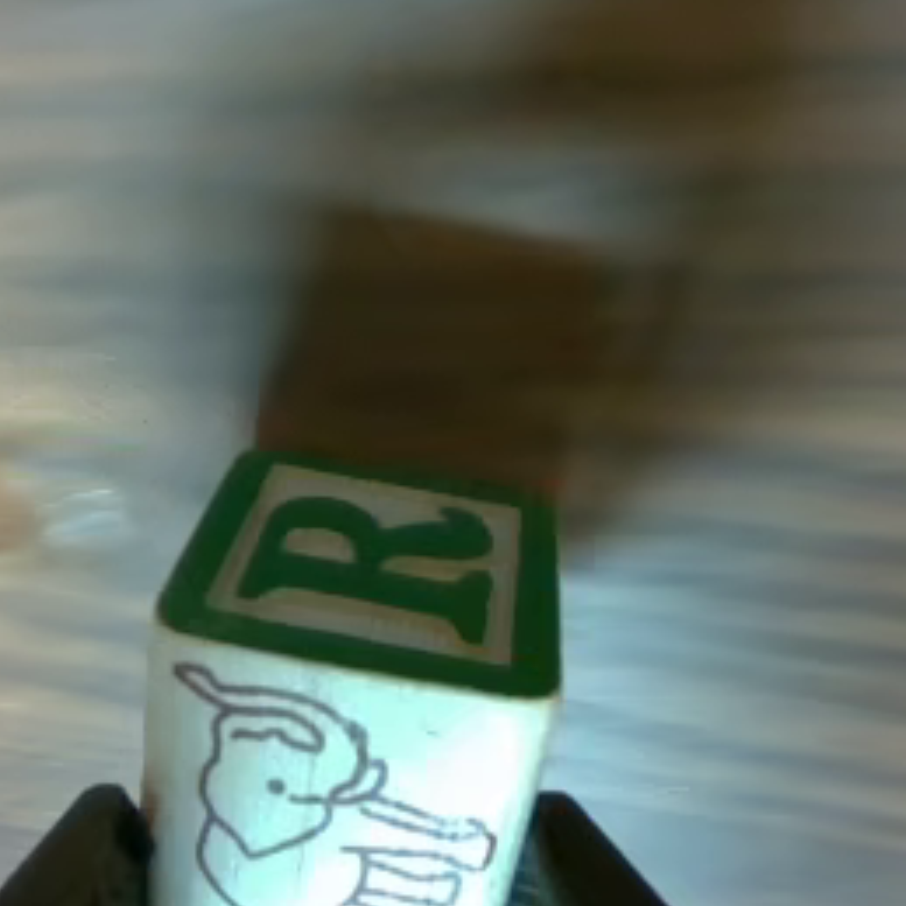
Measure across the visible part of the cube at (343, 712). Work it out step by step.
Actual size ≈ 2.8 cm
Opposite edges: (153, 679), (542, 747)
Size in pixels = √((542 - 153)² + (747 - 679)²) = 395 px
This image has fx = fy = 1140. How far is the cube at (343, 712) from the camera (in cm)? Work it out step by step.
Depth = focal length × actual size / size in pixels = 1140 × 2.8 / 395 = 8.1 cm
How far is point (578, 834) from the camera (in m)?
0.083
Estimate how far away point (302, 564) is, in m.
0.090
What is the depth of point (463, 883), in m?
0.086
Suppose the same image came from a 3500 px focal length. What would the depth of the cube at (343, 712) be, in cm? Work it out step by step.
Depth = focal length × actual size / size in pixels = 3500 × 2.8 / 395 = 24.8 cm
